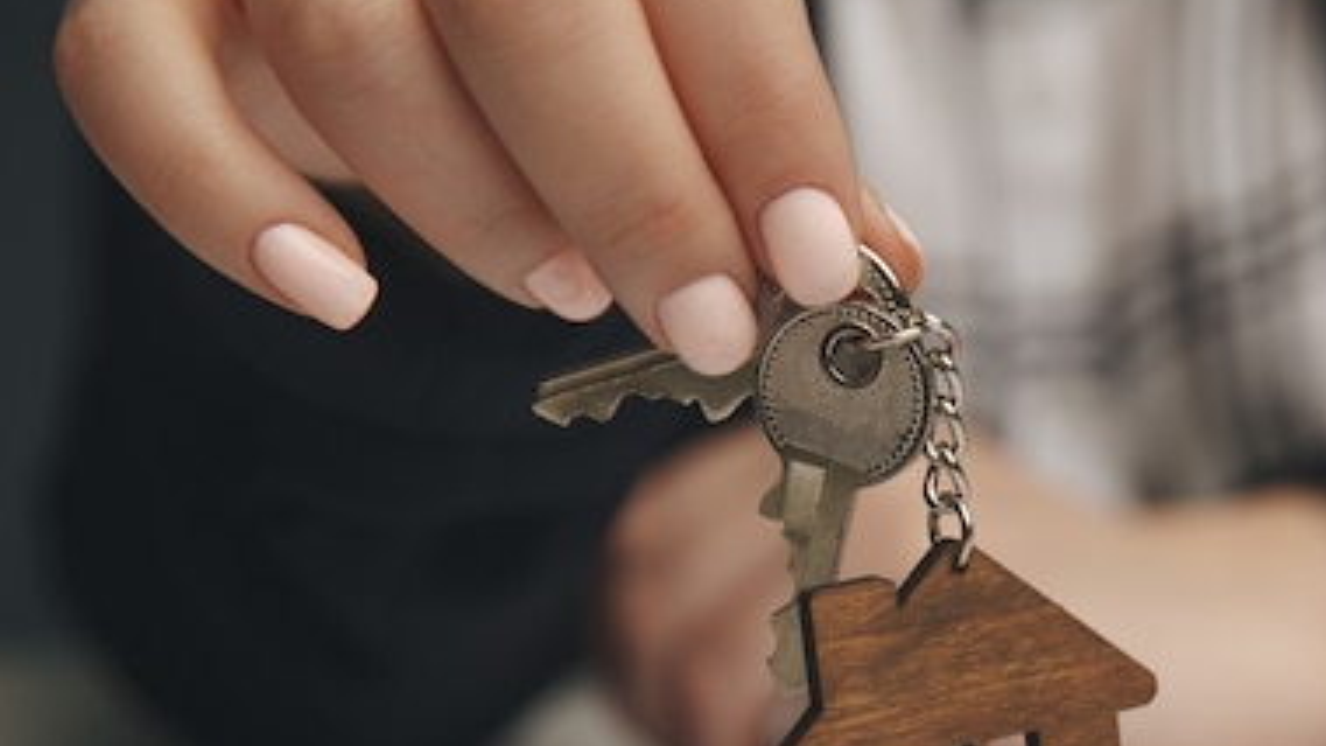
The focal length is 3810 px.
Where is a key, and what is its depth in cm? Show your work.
Location: (834, 439)
Edges: (781, 688), (862, 306)
Size in the image = sqrt((862 - 781)**2 + (688 - 306)**2) = 390 px
True size ~ 4.7 cm
Distance from the camera = focal length * true size / size in the image = 3810 * 4.7 / 390 = 45.9 cm
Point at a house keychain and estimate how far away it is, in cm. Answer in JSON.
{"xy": [921, 653], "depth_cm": 46.0}
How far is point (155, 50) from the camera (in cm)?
45.6
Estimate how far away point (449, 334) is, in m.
0.571
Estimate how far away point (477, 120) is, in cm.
44.8
